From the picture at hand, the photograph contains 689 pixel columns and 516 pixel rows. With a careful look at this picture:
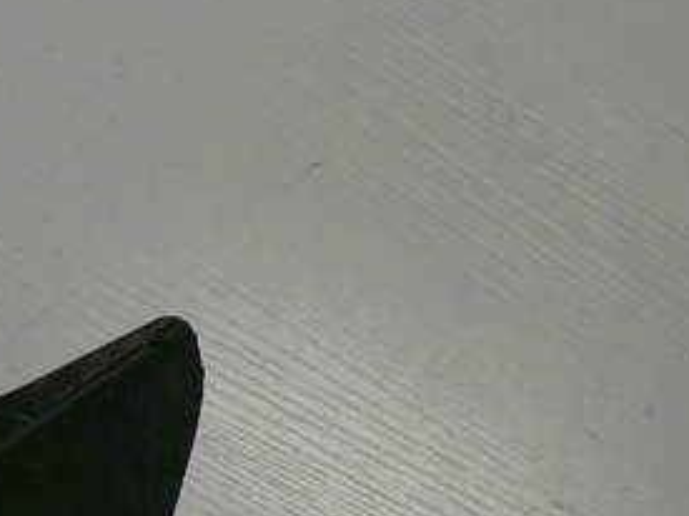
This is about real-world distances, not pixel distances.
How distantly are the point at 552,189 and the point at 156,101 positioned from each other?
0.151 meters

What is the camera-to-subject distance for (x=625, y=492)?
0.349 metres

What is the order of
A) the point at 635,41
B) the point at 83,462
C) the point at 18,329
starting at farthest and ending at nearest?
1. the point at 635,41
2. the point at 18,329
3. the point at 83,462

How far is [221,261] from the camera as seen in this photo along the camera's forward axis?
0.345 m

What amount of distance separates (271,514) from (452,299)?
98mm

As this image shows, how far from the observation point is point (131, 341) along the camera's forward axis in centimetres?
13.6

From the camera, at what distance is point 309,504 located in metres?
0.325

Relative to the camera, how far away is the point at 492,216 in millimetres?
372

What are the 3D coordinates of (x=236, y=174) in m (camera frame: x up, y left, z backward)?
(0.030, 0.036, -0.355)

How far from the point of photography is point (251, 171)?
0.357 meters

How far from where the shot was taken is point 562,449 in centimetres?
34.9

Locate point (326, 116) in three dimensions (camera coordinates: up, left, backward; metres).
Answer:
(0.053, 0.006, -0.370)

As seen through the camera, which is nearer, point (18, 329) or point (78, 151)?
point (18, 329)

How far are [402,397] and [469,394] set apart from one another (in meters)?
0.025

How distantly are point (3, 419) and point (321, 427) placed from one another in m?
0.231

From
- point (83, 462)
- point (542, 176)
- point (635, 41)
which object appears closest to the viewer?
point (83, 462)

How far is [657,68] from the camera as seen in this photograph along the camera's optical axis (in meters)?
0.412

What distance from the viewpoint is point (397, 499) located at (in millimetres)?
331

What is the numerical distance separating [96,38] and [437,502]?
0.200 meters

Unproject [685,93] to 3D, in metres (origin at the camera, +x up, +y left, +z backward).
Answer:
(0.072, -0.148, -0.411)

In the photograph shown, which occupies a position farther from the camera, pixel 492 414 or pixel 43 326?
pixel 492 414
